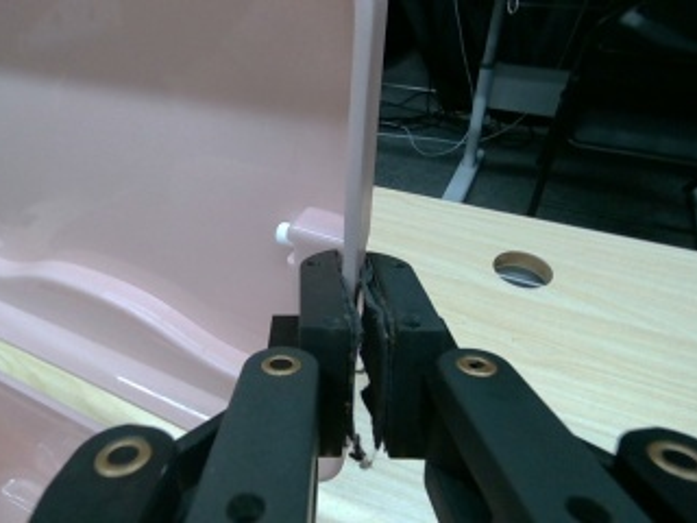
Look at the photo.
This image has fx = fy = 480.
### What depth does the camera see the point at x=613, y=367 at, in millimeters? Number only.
350

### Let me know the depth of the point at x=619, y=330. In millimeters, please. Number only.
377

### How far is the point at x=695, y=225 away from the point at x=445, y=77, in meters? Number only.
1.021

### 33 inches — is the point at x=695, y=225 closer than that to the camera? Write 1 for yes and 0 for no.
0

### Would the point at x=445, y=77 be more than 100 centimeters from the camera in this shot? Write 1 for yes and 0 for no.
1

